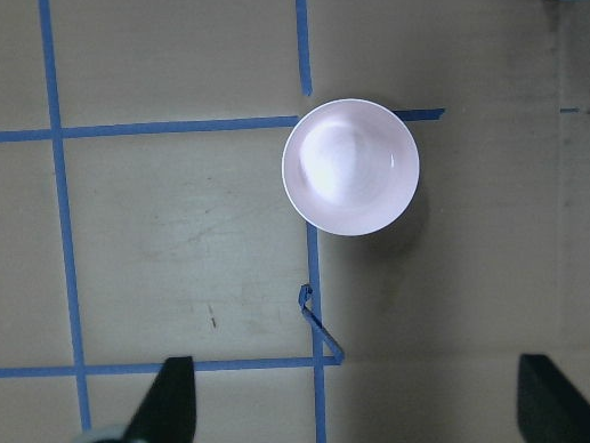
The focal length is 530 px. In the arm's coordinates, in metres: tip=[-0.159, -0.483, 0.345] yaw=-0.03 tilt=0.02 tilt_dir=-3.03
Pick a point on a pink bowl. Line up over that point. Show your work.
Pink bowl: at (349, 168)
Going straight down, the gripper lands at: (338, 192)
Error right in the image: about 0.011 m
Error up in the image: about 0.022 m
Image right, in the arm's axes = (cos(yaw), sin(yaw)) = (cos(-0.03), sin(-0.03)) = (1.000, -0.030)
Image up, in the arm's axes = (-sin(yaw), cos(yaw)) = (0.030, 1.000)
Move = error right * image right + error up * image up = 0.011 * (1.000, -0.030) + 0.022 * (0.030, 1.000) = (0.012, 0.022) m
Goal = tip + move = (-0.159, -0.483) + (0.012, 0.022) = (-0.147, -0.461) m
Distance to move = sqrt(0.012^2 + 0.022^2) = 0.025 m
Lined up before moving (within 0.02 m)? 0.025 >= 0.02, so no
